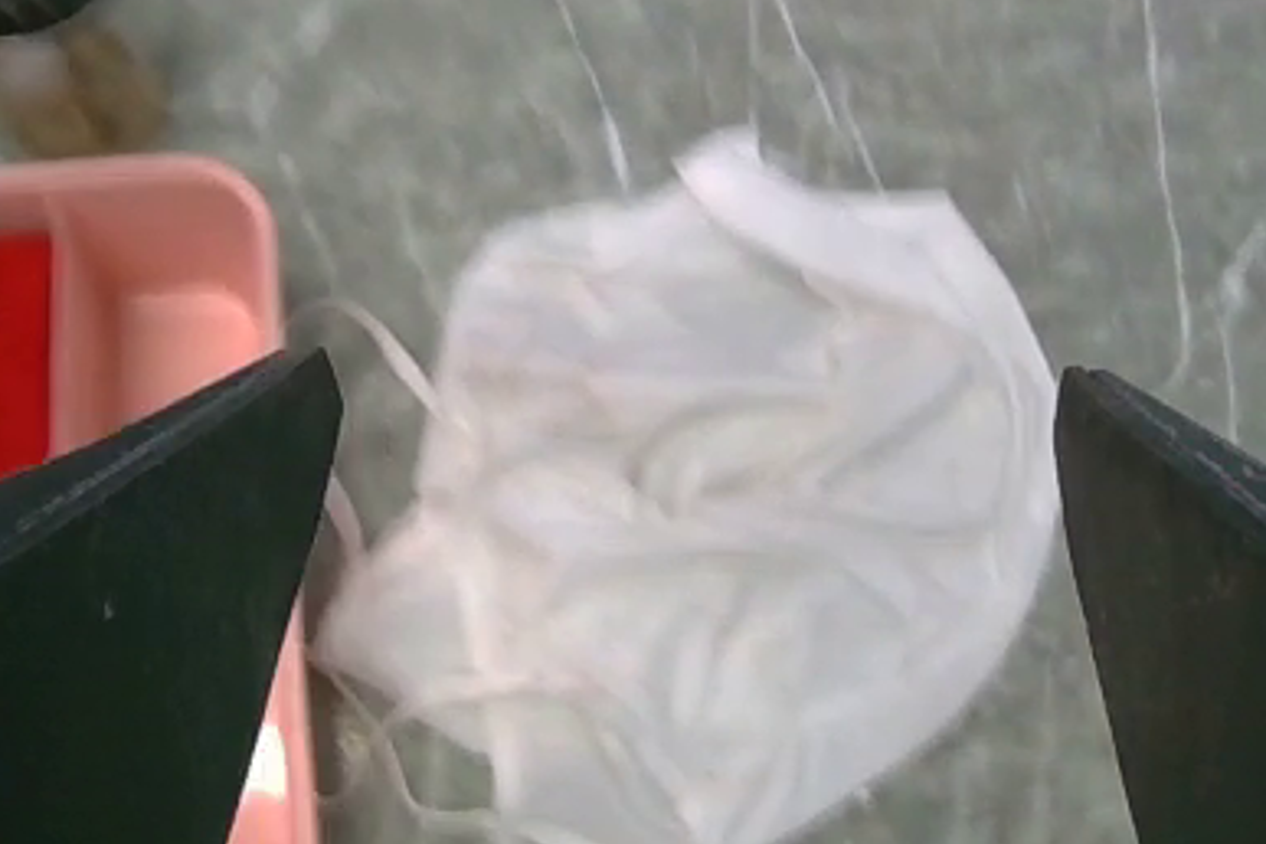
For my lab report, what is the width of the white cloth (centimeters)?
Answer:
27.5 cm
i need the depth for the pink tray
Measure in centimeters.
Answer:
43.1 cm
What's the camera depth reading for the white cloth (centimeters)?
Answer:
43.7 cm
